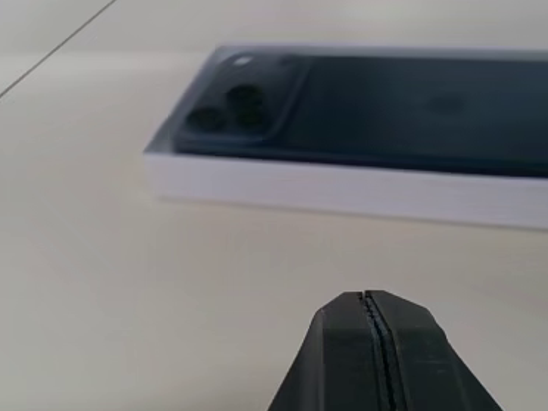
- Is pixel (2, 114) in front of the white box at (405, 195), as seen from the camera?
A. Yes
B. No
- B
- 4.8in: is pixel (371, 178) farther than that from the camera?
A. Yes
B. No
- A
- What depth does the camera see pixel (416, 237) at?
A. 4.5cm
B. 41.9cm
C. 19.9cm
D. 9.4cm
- C
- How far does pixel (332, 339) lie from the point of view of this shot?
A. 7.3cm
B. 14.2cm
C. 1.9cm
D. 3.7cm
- A
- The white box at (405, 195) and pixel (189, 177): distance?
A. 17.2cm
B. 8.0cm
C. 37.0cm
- B
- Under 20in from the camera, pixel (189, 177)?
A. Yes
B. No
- A
